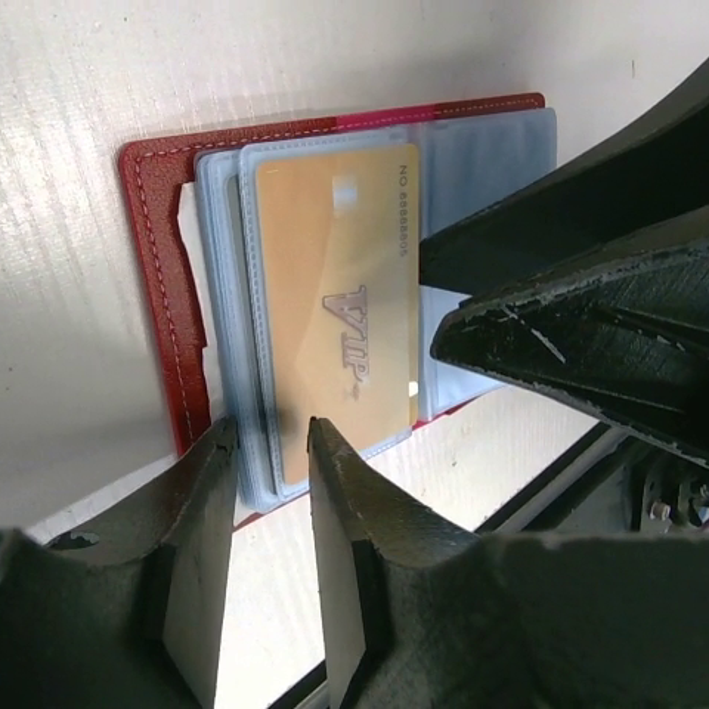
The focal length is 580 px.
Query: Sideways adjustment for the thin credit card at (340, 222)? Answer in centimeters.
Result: right 1.8 centimeters
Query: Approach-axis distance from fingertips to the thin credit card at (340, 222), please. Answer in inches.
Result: 1.6 inches
